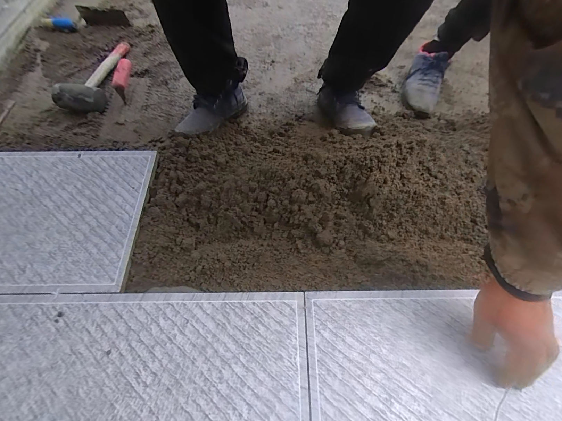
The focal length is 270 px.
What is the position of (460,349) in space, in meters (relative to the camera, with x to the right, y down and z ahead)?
(0.264, 0.205, 0.395)

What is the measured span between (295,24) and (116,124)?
783 millimetres

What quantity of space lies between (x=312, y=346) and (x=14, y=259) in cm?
52.3

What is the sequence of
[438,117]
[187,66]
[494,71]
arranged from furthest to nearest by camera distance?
[438,117] → [187,66] → [494,71]

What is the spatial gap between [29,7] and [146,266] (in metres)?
1.138

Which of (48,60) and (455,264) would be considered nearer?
(455,264)

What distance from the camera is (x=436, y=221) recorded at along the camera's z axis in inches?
20.52

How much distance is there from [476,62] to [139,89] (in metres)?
1.170

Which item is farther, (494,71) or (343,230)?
(343,230)

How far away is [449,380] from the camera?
14.84 inches

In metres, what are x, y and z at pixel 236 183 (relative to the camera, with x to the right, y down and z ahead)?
(-0.093, -0.055, 0.553)

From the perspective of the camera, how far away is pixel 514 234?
27.4cm

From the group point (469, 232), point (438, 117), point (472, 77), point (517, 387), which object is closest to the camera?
point (517, 387)

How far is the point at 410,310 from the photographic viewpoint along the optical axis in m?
0.423

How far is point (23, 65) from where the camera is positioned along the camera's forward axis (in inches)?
34.56

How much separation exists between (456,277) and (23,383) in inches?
26.77

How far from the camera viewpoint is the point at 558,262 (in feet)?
0.852

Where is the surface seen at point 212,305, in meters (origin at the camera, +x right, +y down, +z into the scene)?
(-0.109, 0.152, 0.429)

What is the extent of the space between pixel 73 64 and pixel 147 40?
0.253 meters

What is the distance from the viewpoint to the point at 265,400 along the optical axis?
0.366 m

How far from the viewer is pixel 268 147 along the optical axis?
0.705 metres

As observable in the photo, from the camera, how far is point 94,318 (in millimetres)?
420

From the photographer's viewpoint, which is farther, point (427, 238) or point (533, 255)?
point (427, 238)
